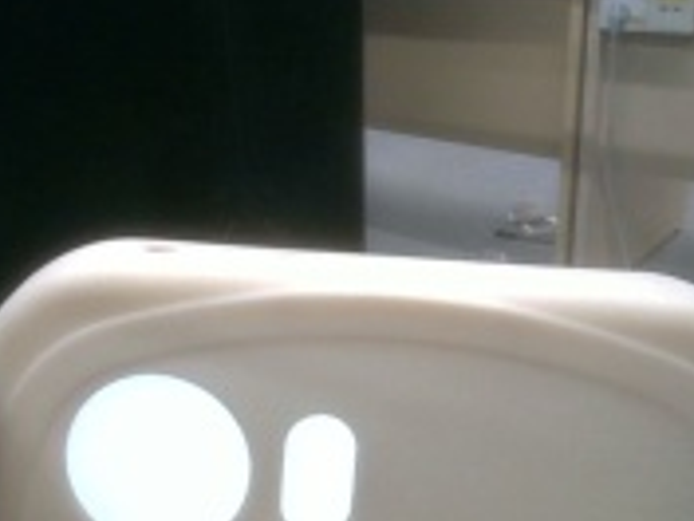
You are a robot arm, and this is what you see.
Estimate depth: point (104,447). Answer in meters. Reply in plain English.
0.08 meters or so.

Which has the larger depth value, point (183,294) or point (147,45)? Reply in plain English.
Point (147,45), it's more distant.

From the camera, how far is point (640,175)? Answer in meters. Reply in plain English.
It's 1.73 meters away.

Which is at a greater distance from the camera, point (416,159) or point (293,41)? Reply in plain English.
Point (416,159) is further.

